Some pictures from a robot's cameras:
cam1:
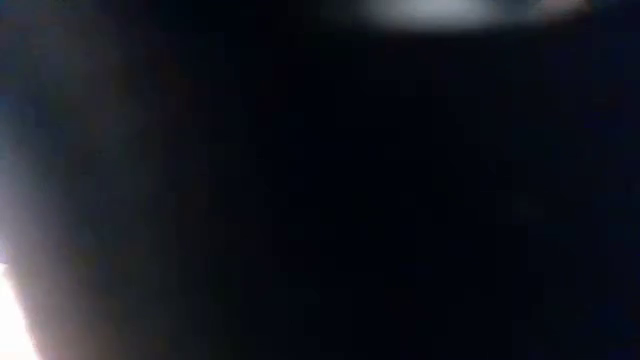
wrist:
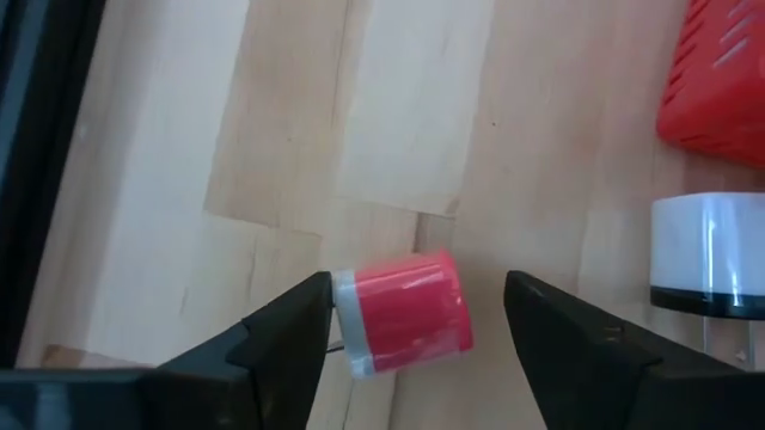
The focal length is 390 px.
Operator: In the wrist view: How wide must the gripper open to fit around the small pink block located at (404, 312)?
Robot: about 3.3 cm
